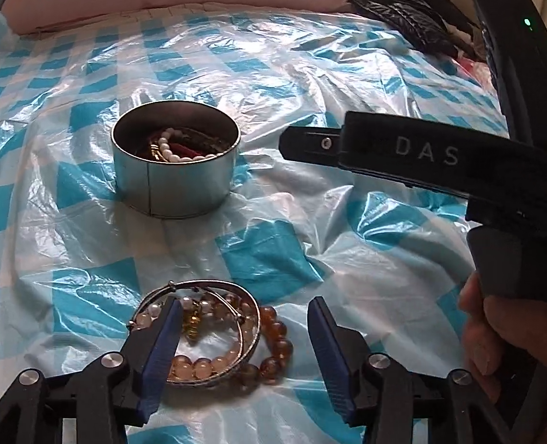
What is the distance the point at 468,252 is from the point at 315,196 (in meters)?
0.135

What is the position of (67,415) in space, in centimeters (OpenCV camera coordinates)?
(-5.7, 5.5, 5.4)

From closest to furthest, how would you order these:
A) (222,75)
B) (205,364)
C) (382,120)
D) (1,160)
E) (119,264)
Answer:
(382,120) → (205,364) → (119,264) → (1,160) → (222,75)

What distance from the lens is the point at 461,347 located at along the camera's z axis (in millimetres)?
148

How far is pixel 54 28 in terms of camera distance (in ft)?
1.676

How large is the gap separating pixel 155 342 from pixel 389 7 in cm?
114.7

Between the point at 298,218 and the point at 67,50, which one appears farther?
the point at 67,50

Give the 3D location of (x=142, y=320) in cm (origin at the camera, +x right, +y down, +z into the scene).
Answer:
(-6.5, 5.0, 13.1)

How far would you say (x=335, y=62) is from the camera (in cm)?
52.3

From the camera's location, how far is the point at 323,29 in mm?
652

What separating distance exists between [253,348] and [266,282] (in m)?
0.049

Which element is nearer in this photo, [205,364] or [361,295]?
[205,364]

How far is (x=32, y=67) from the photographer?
1.243ft

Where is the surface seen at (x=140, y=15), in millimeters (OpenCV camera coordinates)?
(-345, -576, 603)

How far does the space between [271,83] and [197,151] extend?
178 millimetres

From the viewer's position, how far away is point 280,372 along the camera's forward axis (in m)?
0.134

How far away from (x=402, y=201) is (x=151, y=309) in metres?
0.221

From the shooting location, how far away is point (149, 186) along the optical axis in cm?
18.3

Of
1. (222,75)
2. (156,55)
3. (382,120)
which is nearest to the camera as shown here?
(382,120)

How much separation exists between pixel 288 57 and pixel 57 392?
0.484 m

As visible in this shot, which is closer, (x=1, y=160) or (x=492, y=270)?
(x=492, y=270)

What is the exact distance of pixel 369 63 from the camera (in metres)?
0.497

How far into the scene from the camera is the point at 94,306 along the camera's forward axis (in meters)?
0.136
